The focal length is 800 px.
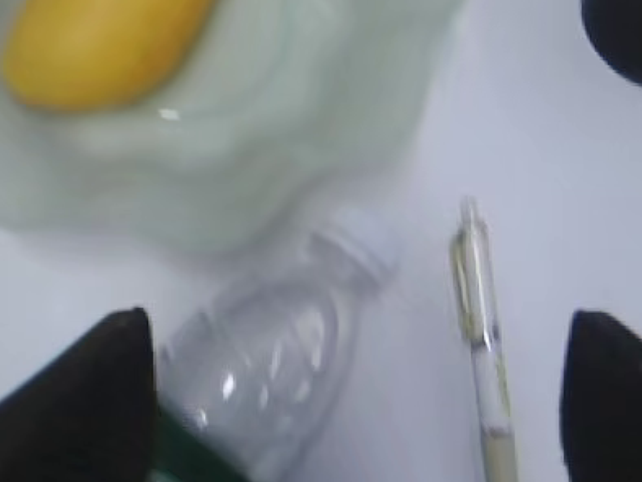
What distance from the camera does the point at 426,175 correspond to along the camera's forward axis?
0.33 meters

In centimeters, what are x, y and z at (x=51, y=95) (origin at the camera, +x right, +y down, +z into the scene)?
(-9.7, -5.3, 28.9)

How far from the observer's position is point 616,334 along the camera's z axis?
0.360ft

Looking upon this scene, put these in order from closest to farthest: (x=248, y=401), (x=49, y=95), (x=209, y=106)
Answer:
(x=248, y=401) → (x=49, y=95) → (x=209, y=106)

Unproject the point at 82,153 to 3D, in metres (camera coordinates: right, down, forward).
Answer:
(-0.092, -0.034, 0.311)

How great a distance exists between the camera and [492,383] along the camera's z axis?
1.032 ft

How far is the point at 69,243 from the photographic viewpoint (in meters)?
0.31

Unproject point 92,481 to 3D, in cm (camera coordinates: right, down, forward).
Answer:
(-2.7, 2.8, 9.9)

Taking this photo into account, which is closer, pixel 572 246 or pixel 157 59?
pixel 157 59

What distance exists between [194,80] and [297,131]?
0.05 meters

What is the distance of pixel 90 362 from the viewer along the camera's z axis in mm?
101

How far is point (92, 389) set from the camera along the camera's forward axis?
0.318ft

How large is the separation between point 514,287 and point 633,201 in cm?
6.6

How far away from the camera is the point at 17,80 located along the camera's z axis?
28.8cm

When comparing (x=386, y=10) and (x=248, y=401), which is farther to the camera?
(x=386, y=10)

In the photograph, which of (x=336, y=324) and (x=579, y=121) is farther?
(x=579, y=121)

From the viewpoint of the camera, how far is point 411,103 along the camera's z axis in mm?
292

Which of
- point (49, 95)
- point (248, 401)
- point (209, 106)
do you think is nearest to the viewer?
point (248, 401)

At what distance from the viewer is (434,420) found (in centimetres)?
31.9

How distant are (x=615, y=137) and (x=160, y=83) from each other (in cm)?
19.5

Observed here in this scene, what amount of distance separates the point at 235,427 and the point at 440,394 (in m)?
0.09

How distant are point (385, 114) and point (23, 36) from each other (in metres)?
0.13

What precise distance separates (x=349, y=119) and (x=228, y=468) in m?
0.13
